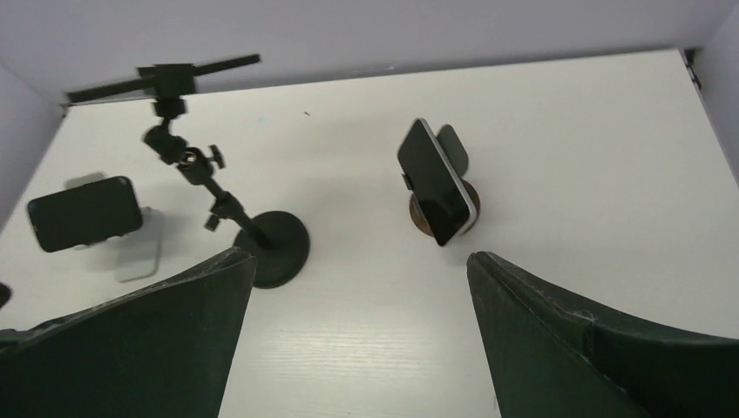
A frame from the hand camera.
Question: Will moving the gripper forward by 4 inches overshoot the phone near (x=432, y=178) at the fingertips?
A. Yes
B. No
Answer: B

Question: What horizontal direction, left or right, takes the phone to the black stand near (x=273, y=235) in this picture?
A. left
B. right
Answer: A

